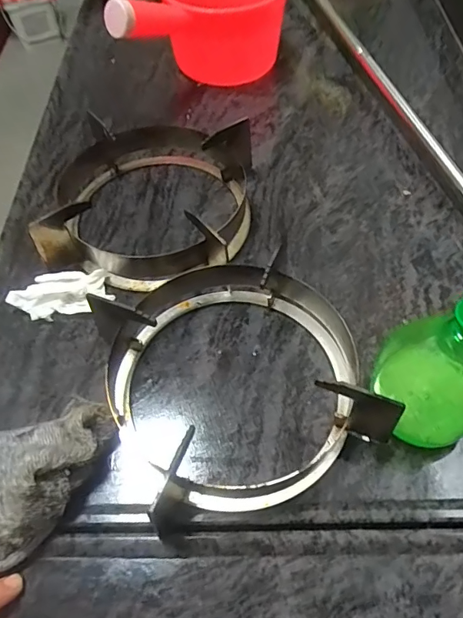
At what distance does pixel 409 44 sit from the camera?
0.696 metres

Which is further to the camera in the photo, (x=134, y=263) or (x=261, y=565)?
(x=134, y=263)

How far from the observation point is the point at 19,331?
0.433 meters

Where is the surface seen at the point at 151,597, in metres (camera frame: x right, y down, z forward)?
(-0.055, 0.198, 0.318)

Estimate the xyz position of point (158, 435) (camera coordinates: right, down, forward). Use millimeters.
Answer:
(-59, 103, 377)

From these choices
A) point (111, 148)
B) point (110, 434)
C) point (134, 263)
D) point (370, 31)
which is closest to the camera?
point (110, 434)

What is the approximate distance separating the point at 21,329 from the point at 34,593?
0.220 metres

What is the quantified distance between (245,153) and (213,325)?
0.215 m

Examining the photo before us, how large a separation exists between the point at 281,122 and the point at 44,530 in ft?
1.699

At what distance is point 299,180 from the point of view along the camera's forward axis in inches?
21.33

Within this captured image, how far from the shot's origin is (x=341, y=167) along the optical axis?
1.809ft

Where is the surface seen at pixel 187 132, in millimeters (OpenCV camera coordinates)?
(-51, -202, 532)

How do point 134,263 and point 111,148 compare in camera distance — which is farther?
point 111,148

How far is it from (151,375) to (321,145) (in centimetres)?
35.9

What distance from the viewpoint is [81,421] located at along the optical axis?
0.351m

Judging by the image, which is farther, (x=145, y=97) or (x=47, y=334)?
(x=145, y=97)

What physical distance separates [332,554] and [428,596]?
6.6 centimetres

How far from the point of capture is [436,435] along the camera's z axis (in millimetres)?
353

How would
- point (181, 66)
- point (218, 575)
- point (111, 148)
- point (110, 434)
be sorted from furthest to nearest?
1. point (181, 66)
2. point (111, 148)
3. point (110, 434)
4. point (218, 575)

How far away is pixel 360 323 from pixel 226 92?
38.8 cm

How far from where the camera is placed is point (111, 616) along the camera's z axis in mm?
313

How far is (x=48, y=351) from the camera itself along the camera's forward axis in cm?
42.3

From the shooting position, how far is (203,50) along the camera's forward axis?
0.616 meters
